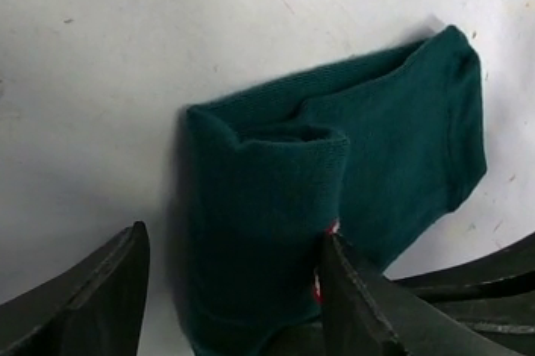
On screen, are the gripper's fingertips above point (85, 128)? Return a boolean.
False.
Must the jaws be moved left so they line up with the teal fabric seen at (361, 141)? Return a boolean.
false
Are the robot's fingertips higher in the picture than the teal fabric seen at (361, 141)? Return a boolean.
False.
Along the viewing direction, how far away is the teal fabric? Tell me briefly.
Roughly 19.9cm.
